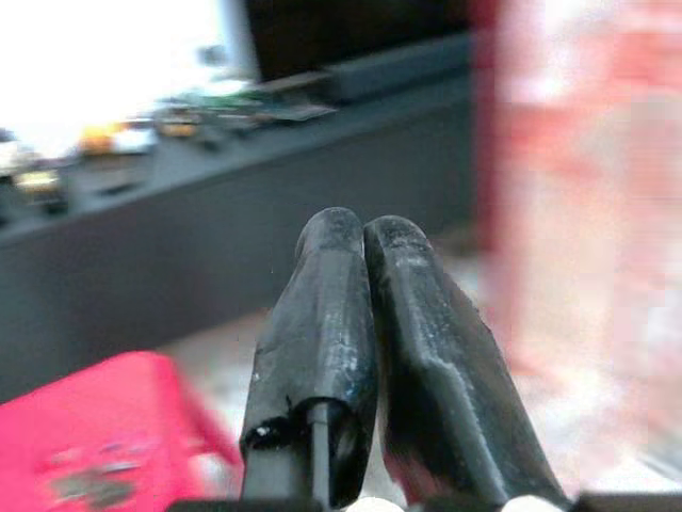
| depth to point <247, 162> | 818 mm |
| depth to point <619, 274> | 329 mm |
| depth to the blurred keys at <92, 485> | 461 mm |
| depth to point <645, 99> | 260 mm |
